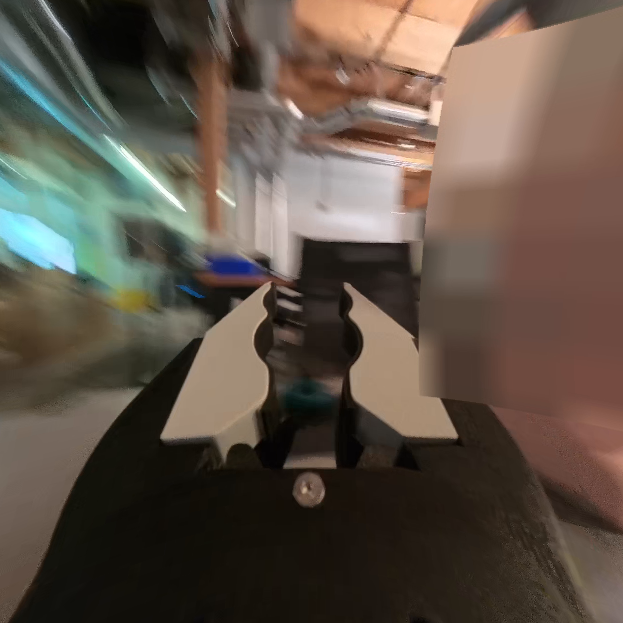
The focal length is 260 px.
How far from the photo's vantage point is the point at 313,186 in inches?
173.56

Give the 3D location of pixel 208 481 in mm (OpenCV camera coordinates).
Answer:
(-20, 33, 51)

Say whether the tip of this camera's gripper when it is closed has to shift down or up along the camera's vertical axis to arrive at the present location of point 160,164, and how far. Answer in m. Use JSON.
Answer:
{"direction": "up", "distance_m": 1.982}

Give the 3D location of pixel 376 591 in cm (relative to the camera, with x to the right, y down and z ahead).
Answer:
(1.0, 4.2, 3.9)

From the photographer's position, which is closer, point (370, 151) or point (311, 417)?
point (311, 417)

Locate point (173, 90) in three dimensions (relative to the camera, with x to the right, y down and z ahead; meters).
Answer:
(-1.232, -1.974, 2.337)

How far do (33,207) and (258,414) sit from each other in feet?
17.73

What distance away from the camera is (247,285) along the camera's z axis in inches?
55.73

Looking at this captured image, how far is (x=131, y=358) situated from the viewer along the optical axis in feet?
9.18

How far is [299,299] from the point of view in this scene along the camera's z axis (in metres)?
1.52

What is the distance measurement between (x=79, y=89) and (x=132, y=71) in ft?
1.89

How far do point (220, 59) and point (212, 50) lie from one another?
19.2cm

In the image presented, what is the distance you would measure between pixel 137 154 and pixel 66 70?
1.15 meters

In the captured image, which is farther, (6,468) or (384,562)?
(6,468)

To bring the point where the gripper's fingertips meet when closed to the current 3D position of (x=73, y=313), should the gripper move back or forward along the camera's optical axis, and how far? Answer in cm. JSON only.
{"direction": "forward", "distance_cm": 243.4}

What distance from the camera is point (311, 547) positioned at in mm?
43

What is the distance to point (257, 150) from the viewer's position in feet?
12.57

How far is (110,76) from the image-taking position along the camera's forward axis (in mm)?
2509

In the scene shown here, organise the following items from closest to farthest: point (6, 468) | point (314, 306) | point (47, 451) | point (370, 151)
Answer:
point (6, 468) → point (47, 451) → point (314, 306) → point (370, 151)

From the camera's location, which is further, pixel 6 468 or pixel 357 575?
pixel 6 468

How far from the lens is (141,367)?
2527mm

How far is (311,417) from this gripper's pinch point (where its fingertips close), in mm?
231

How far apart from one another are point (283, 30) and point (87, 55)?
5.657ft

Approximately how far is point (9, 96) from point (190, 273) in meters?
2.56

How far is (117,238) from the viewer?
151.49 inches

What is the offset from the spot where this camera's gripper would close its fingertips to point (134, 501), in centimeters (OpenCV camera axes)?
(-3.5, 5.3, -10.1)

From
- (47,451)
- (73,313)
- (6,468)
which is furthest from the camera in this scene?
(73,313)
